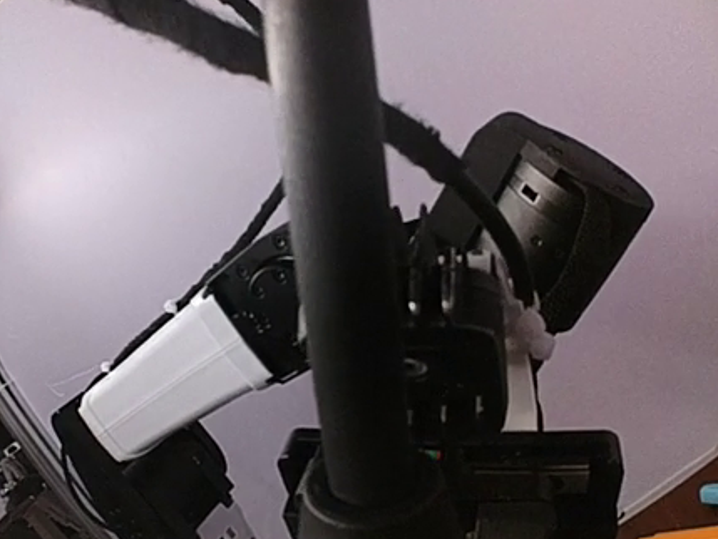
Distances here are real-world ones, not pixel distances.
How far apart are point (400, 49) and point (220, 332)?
1.357ft

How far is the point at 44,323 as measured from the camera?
602 millimetres

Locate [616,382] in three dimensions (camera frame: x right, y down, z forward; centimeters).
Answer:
(29.9, 12.8, 60.4)

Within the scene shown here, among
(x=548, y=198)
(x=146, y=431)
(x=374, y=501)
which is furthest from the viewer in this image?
(x=146, y=431)

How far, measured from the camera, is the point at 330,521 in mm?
69

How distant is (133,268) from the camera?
1.942 feet

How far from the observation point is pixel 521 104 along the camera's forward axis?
22.23 inches

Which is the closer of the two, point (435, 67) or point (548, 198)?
point (548, 198)

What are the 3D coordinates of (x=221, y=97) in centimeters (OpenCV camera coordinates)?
(-14.2, -18.0, 56.6)

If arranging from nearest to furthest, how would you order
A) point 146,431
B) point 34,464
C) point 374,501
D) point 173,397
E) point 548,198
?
point 374,501, point 548,198, point 173,397, point 146,431, point 34,464

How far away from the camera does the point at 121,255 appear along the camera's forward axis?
23.24 inches

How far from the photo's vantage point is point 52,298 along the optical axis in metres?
0.597

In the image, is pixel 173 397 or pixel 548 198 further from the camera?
pixel 173 397

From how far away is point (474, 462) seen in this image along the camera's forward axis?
0.146 metres

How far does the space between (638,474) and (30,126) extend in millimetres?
844

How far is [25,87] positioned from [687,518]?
2.922 ft

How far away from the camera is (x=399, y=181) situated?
1.886ft

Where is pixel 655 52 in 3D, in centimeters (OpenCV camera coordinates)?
(33.5, -24.8, 55.3)

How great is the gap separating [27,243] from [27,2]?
0.292 meters

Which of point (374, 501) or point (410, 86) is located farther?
point (410, 86)

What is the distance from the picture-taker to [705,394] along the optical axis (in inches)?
23.77

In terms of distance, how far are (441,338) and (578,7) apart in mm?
590

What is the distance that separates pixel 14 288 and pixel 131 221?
0.182 m
